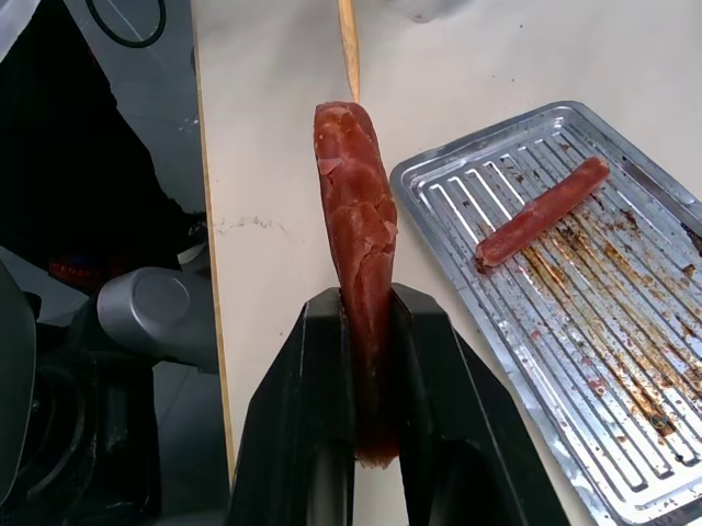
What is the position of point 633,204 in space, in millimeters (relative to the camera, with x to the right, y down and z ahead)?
(161, -33, 241)

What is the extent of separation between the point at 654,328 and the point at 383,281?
0.642 feet

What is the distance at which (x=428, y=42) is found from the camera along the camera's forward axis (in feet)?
1.114

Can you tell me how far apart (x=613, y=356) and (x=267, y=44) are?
0.353 metres

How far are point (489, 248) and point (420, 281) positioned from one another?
42 mm

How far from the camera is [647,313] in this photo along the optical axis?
0.702 feet

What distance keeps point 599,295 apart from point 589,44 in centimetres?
19.6

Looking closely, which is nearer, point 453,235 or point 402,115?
point 453,235

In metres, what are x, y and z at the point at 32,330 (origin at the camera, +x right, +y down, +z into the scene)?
(-0.207, 0.045, 0.286)

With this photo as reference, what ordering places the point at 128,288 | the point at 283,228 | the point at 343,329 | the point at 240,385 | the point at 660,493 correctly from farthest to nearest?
the point at 128,288
the point at 283,228
the point at 240,385
the point at 660,493
the point at 343,329

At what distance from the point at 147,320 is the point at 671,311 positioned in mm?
388

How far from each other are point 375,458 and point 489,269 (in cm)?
17.9

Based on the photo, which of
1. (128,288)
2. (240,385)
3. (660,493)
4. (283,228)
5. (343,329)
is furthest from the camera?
(128,288)

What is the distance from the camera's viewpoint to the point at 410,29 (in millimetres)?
350

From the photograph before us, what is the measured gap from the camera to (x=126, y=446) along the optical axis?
0.316m

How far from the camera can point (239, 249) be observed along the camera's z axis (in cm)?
28.2

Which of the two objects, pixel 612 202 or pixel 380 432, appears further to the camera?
pixel 612 202

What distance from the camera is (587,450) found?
192mm

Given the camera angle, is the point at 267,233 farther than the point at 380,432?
Yes

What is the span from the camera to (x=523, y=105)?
0.954ft

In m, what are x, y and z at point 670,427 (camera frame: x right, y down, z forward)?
(0.144, 0.073, 0.190)

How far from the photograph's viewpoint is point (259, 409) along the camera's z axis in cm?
6.3

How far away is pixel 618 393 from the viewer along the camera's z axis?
201 mm
